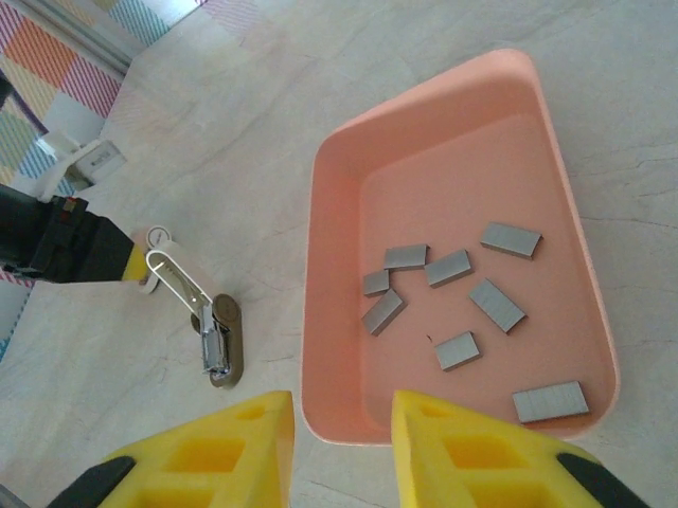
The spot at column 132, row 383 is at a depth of 36.9 cm.
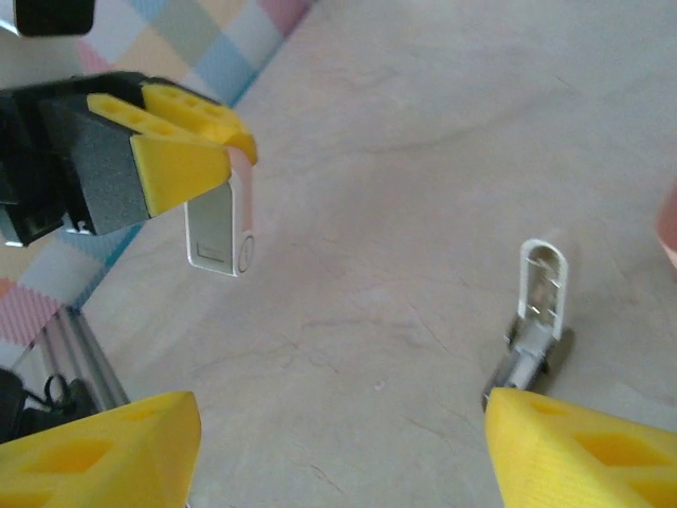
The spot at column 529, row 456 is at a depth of 7.4 cm.
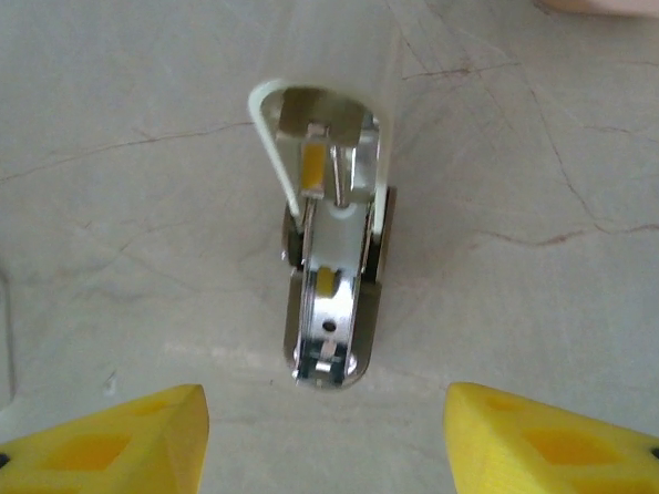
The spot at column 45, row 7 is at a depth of 13.2 cm.
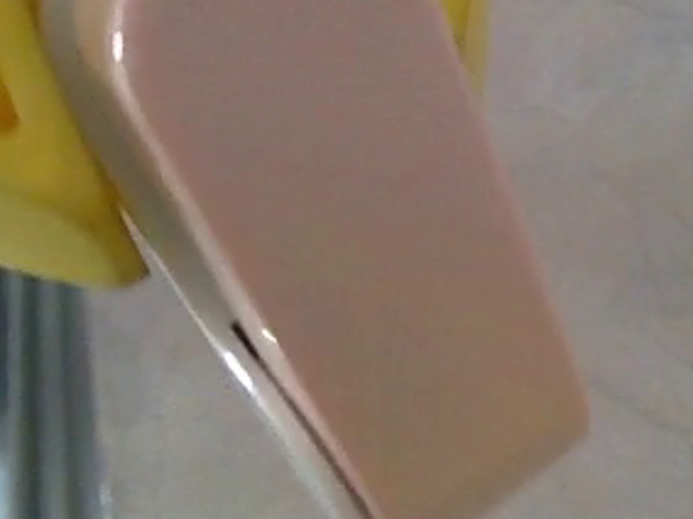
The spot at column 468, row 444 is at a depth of 8.1 cm.
